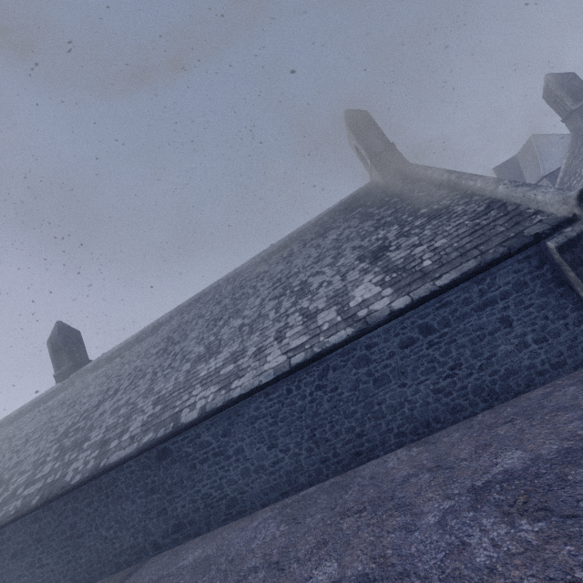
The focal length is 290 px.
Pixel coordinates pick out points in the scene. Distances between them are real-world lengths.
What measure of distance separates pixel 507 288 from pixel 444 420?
3.39 meters

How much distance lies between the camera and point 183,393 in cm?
977

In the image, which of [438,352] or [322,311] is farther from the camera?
[322,311]

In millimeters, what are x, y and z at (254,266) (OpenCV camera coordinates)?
(-1901, -1291, 15023)

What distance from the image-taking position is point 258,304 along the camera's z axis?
450 inches

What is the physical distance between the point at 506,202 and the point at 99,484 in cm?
1477

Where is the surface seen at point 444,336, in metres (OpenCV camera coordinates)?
(3.69, 1.08, 7.00)

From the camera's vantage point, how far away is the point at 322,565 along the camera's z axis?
443cm

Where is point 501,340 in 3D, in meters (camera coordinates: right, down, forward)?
(4.80, 1.11, 6.66)

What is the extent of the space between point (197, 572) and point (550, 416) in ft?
25.1

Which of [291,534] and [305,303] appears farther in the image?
[305,303]

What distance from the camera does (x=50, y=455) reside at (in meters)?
11.8

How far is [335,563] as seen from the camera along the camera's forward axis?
4328 mm

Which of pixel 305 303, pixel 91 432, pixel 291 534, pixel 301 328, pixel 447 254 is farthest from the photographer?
pixel 91 432

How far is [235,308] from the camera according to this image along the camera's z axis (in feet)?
40.4

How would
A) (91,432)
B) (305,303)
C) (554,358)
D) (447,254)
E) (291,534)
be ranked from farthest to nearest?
(91,432), (305,303), (447,254), (554,358), (291,534)

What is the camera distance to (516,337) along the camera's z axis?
21.6ft

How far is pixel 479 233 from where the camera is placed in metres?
7.60

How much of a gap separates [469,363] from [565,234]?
3.46 meters

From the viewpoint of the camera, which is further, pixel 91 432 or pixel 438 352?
pixel 91 432

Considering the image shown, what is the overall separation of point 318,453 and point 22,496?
11.4 metres

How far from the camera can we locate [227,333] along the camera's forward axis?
1109 centimetres

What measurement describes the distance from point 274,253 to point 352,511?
1123 centimetres
